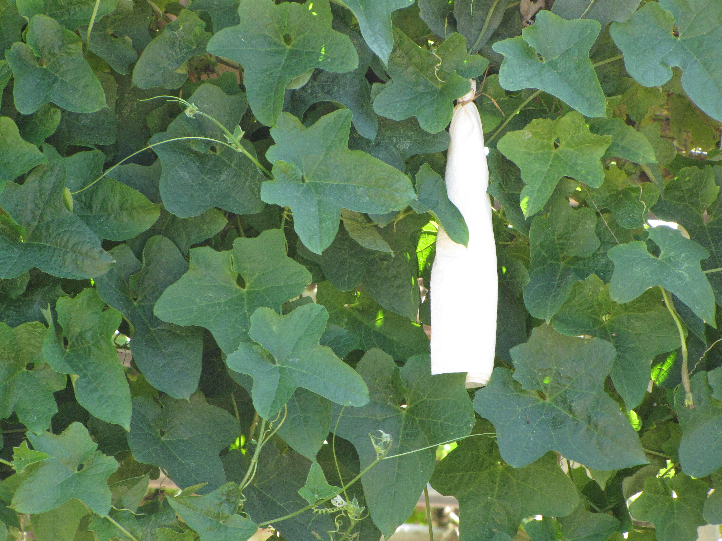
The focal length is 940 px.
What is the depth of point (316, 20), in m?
0.854
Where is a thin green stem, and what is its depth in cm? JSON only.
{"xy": [146, 148], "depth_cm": 89.8}
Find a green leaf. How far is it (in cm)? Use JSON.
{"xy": [403, 429], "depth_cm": 91.8}
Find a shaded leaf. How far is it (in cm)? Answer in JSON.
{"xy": [560, 405], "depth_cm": 90.4}
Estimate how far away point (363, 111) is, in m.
0.897
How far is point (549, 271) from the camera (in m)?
0.934
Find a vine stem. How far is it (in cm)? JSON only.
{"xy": [360, 475], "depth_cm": 87.9}
